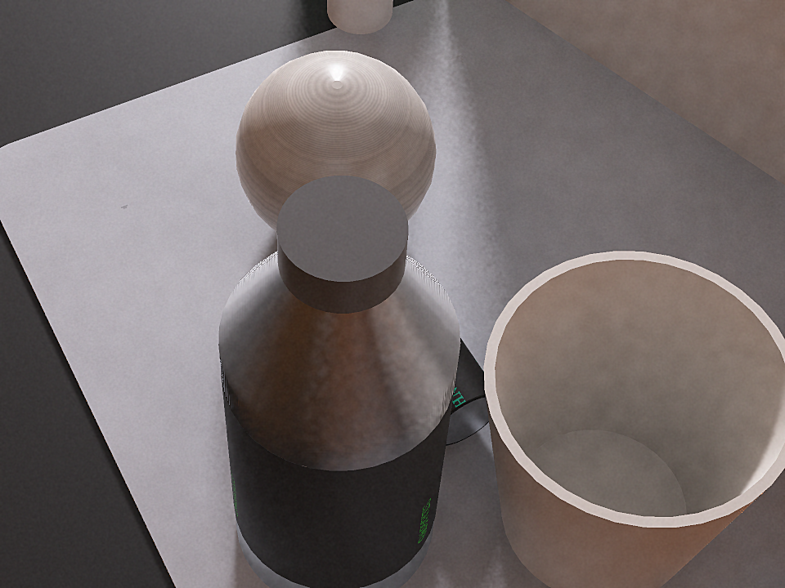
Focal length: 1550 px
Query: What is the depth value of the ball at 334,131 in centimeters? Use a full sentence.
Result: The camera's distance to the ball at 334,131 comes out to 48.1 centimeters.
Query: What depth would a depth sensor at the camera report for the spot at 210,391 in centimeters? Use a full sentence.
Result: Seen from the camera, the spot at 210,391 lies at a depth of 50.0 centimeters.
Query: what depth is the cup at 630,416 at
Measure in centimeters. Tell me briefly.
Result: The depth of the cup at 630,416 is 48.6 centimeters.
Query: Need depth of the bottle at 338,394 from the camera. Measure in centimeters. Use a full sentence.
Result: From the lens, the bottle at 338,394 is about 36.7 centimeters away.
